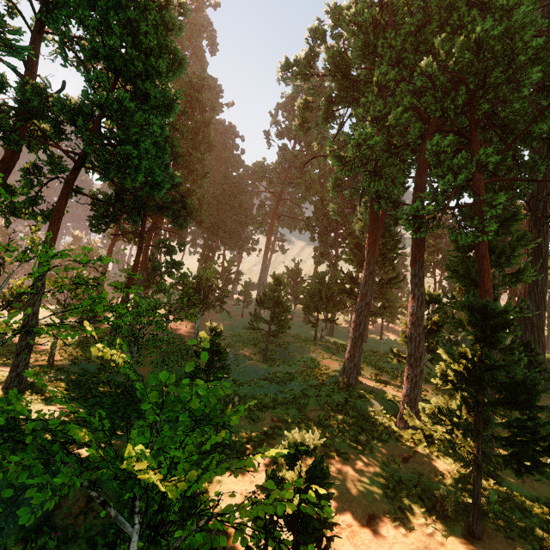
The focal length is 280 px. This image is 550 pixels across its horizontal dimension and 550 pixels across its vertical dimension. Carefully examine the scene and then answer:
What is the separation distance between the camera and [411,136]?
13.7m

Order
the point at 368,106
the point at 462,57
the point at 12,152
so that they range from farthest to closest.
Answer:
the point at 12,152 > the point at 368,106 > the point at 462,57

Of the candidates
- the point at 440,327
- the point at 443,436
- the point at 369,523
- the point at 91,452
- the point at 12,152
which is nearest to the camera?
the point at 91,452

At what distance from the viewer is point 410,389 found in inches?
473

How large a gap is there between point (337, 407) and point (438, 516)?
6018mm

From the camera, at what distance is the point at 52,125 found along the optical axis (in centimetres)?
1543

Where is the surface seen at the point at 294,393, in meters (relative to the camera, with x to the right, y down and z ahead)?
(1.15, 7.03, 16.36)

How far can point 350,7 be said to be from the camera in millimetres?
13141

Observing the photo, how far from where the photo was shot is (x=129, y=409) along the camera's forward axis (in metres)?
14.0

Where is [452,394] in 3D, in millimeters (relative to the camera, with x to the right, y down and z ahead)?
(11555, 7750, 17906)

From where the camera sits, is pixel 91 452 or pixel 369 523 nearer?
pixel 91 452

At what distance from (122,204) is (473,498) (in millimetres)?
26119

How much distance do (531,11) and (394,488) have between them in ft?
64.4

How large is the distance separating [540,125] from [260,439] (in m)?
16.7

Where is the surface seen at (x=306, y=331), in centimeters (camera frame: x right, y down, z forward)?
(507, 910, 4447)

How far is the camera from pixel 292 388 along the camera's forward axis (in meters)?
17.5

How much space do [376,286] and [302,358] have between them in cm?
1344

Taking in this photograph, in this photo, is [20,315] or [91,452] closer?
[91,452]

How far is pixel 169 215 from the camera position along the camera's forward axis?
21.6 meters

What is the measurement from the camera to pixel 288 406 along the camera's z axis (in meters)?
13.0

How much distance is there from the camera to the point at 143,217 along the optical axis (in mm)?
24016

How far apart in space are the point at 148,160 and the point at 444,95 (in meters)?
15.1

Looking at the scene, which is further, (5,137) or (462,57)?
(5,137)
